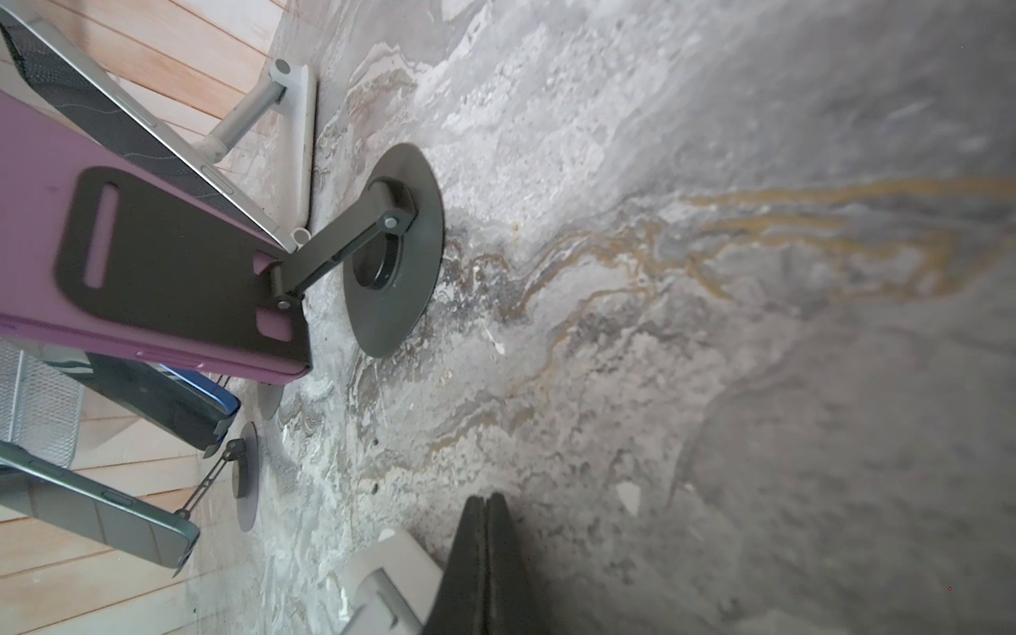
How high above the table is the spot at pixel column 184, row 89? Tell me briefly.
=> It's 6.1 cm up.
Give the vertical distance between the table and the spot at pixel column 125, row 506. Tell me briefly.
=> It's 7.5 cm up.
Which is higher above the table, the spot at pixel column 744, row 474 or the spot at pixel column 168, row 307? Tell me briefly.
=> It's the spot at pixel column 168, row 307.
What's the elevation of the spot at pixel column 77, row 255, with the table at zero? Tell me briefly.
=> Its height is 9.0 cm.
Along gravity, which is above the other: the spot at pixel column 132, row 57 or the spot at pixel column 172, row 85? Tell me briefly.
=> It's the spot at pixel column 132, row 57.
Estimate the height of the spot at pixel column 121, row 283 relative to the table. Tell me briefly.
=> Its height is 8.1 cm.
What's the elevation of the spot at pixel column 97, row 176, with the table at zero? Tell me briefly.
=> It's 9.0 cm up.
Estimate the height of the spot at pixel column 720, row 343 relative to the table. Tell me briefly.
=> It's 0.0 cm up.
